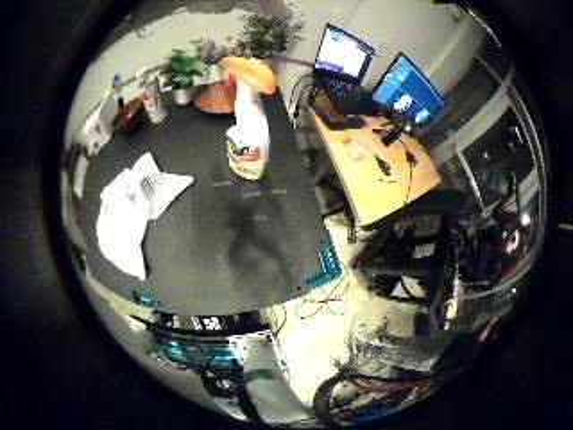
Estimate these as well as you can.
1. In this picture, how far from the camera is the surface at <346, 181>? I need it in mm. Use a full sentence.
The camera is separated from the surface at <346, 181> by 479 millimeters.
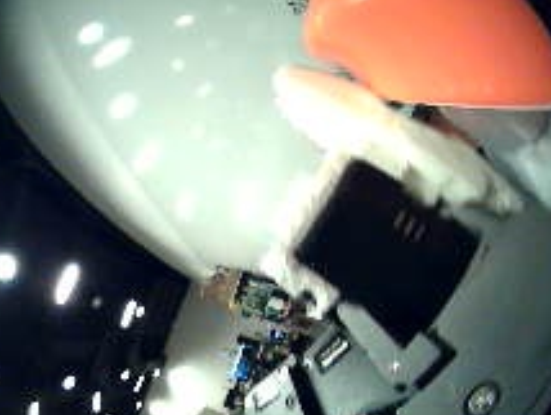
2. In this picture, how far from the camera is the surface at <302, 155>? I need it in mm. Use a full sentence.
The camera is separated from the surface at <302, 155> by 822 millimeters.
